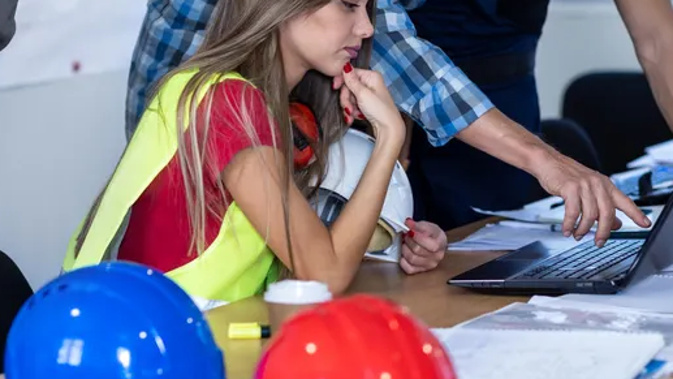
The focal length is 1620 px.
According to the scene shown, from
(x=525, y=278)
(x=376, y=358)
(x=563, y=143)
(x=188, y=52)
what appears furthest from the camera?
(x=563, y=143)

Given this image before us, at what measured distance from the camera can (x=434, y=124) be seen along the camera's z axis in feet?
8.37

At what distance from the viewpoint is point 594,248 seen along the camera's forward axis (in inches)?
93.2

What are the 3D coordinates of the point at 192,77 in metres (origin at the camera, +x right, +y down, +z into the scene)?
(-0.20, -0.15, 2.23)

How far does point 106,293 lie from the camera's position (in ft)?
4.97

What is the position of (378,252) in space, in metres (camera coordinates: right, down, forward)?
(0.06, 0.09, 2.41)

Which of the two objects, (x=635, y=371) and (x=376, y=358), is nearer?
(x=376, y=358)

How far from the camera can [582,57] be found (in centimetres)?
490

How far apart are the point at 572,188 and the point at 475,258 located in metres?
0.20

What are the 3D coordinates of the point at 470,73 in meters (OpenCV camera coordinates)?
(0.26, -0.23, 3.18)

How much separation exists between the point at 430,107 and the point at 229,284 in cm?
54

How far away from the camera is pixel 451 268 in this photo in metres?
2.34

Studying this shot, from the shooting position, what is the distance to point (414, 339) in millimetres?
1366

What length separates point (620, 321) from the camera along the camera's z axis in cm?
188

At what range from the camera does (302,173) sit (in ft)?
7.94

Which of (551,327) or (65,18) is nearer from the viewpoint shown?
(551,327)

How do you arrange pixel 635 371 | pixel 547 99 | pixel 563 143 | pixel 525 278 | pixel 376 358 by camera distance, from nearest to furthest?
pixel 376 358 → pixel 635 371 → pixel 525 278 → pixel 563 143 → pixel 547 99

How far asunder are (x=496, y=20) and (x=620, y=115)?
1194 mm

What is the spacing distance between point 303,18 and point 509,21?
0.99m

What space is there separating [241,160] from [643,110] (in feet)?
7.51

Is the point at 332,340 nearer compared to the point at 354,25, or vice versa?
the point at 332,340

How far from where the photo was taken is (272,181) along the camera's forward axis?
2.16 meters

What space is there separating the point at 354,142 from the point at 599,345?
86 centimetres
